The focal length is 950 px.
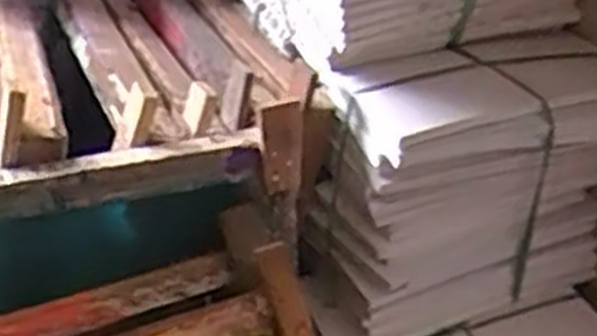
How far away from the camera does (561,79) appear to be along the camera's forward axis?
0.863 metres

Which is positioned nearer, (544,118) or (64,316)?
(64,316)

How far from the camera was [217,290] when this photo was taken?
2.530ft

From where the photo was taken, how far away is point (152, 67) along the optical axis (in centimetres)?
90.6

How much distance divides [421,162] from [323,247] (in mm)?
136

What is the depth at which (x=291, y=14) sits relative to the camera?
899mm

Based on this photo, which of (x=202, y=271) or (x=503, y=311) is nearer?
(x=202, y=271)

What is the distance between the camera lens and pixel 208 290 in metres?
0.764

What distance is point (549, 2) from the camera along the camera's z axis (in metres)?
0.935

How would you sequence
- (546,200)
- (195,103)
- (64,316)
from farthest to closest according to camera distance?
1. (546,200)
2. (195,103)
3. (64,316)

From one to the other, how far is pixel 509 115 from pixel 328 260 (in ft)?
0.705

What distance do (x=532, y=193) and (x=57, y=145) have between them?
43.1 centimetres

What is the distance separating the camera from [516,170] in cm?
84.8

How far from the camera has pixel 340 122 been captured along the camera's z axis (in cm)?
84.7

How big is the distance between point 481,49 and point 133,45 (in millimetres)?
337

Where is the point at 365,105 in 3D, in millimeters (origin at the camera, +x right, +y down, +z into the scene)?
(57, -53, 812)

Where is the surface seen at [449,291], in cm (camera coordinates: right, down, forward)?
(14.5, 11.9, 90.9)

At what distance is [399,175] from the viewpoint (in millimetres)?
797

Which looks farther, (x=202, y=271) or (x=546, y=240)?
(x=546, y=240)

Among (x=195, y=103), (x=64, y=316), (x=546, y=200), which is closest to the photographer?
(x=64, y=316)

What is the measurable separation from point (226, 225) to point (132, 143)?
3.98 inches

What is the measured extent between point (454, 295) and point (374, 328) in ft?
0.314

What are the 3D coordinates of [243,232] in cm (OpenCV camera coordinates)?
(-4.4, 5.1, 75.3)
